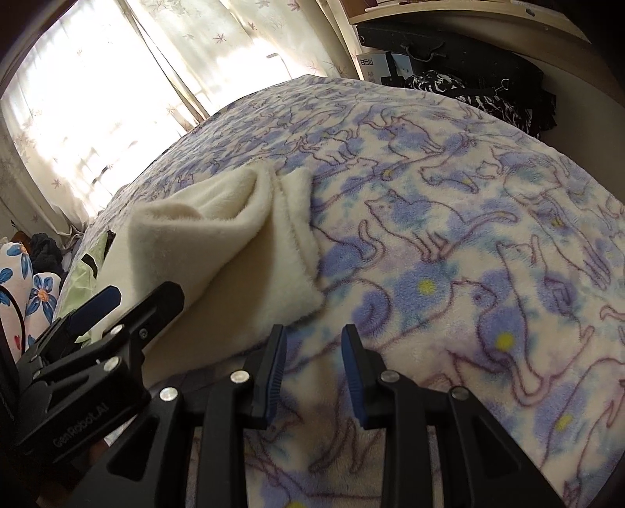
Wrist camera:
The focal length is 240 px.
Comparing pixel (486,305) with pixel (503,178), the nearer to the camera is pixel (486,305).
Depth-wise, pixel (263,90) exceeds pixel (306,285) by 62.8 cm.
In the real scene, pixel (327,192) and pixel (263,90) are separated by 89.2 cm, point to point.
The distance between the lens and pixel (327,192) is 28.0 cm.
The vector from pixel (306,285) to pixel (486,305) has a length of 13.5 cm.
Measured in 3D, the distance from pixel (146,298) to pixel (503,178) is 32.9 cm.
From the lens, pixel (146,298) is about 9.8 cm away.
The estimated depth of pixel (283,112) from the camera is 50.9 cm.
